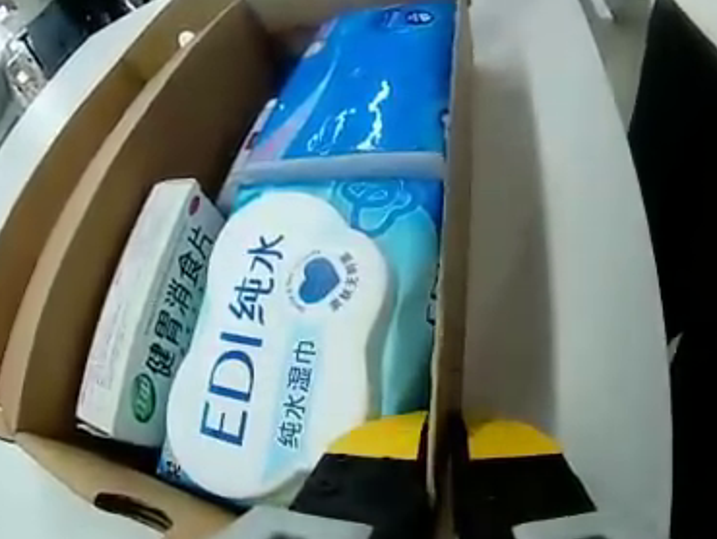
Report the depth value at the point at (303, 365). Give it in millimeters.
122 mm.

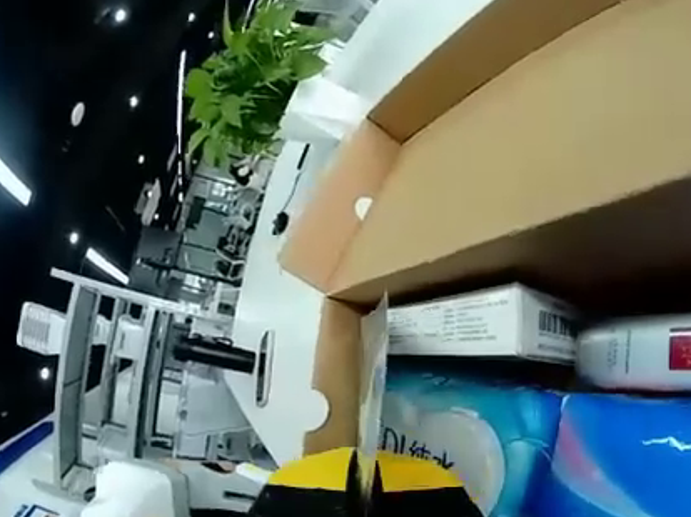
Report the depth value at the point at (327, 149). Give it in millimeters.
778 mm.

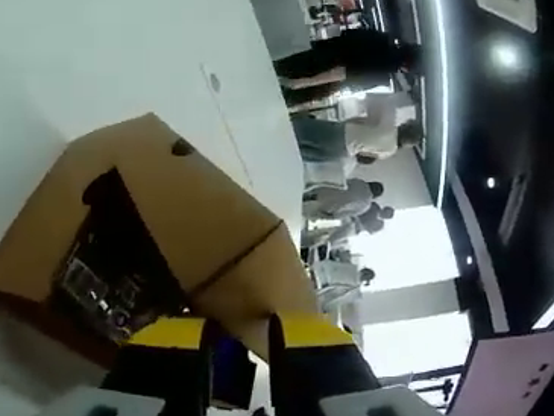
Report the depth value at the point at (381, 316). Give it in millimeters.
4341 mm.

